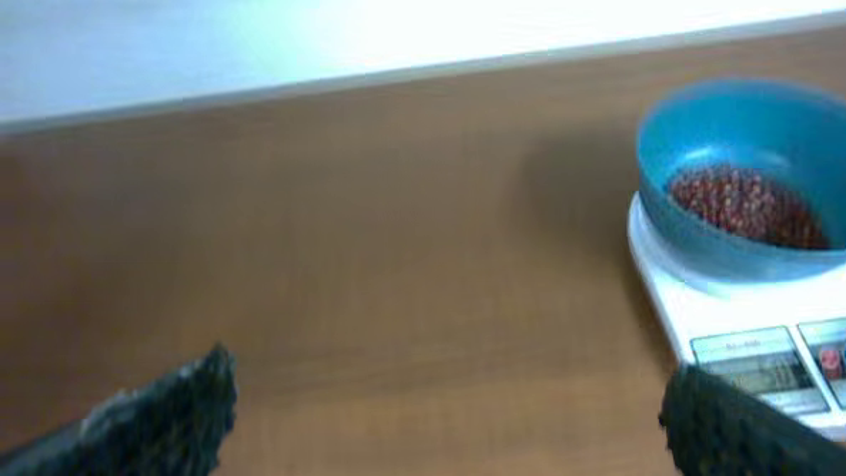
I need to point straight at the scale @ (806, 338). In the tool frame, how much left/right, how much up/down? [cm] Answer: right: 23.4, then down: 13.4
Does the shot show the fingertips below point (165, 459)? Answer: nope
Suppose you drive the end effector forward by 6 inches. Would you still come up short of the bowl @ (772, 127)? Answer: yep
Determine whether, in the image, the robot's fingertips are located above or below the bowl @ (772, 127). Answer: below
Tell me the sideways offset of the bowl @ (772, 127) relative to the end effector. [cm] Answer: right: 25.0
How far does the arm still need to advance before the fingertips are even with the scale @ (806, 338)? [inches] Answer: 6.7
